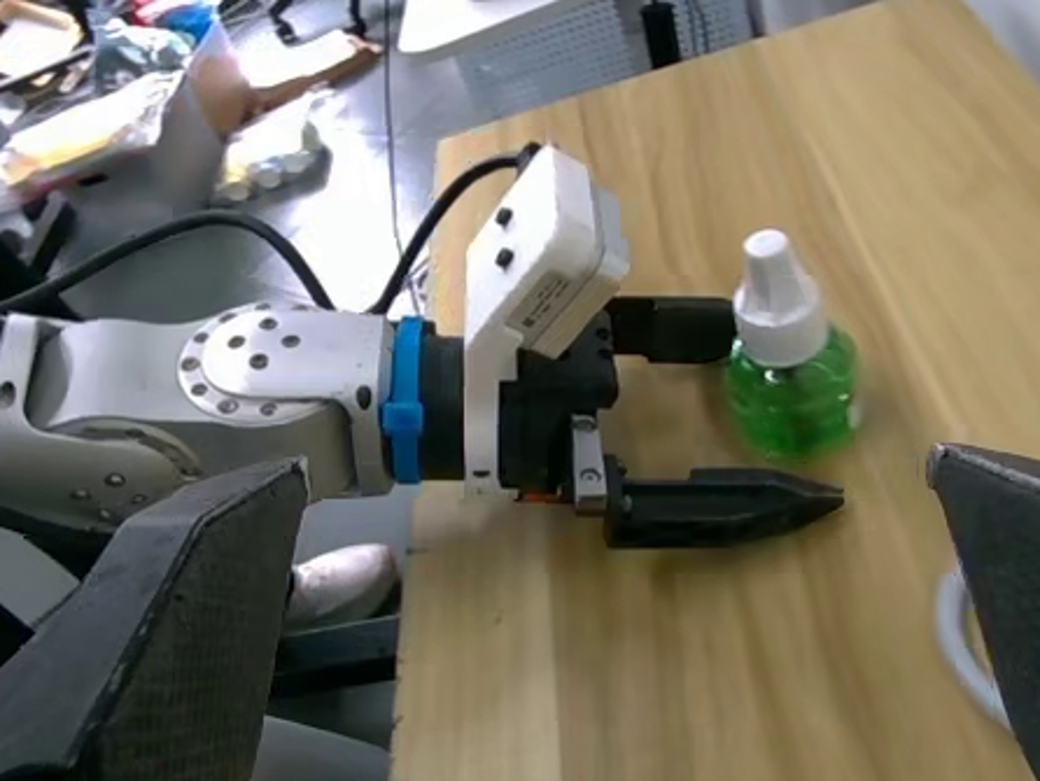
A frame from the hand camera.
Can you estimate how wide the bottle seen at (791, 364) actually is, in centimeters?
3.6 cm
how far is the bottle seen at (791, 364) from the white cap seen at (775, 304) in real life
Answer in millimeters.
21 mm
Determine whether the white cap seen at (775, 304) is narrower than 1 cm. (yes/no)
no
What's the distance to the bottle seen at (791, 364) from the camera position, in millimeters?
278 mm
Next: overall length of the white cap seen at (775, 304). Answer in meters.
0.041 m
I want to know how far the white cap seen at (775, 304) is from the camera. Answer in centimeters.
26.9 cm
